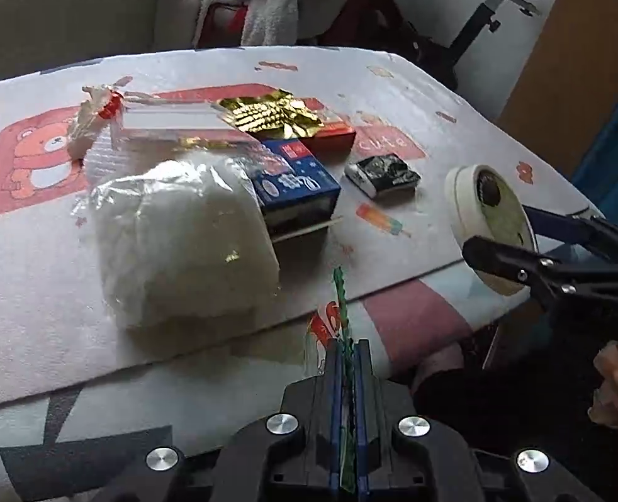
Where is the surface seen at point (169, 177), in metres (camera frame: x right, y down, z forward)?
(-0.084, -0.044, 0.219)

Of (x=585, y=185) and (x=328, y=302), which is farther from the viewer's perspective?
(x=585, y=185)

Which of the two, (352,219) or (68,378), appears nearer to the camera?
(68,378)

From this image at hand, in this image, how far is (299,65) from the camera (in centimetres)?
57.5

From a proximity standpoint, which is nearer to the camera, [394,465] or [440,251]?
[394,465]

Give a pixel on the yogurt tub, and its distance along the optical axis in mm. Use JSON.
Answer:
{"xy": [480, 209], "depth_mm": 200}

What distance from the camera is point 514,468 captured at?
5.9cm

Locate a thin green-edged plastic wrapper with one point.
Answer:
(341, 309)

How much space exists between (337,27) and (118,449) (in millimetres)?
1342

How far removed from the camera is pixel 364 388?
0.093 m

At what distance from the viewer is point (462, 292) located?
1.018 ft

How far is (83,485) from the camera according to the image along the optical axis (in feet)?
0.545

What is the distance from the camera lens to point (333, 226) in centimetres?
33.1

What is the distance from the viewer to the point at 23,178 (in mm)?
301

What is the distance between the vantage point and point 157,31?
1.133m

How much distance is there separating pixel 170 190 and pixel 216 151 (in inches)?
1.93

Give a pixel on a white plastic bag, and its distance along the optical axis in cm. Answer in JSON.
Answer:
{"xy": [184, 241], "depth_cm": 20.9}

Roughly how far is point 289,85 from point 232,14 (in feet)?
2.297

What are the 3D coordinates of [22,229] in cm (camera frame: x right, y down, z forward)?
(-24.3, -1.7, 26.2)

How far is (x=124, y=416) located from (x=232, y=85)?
431 mm
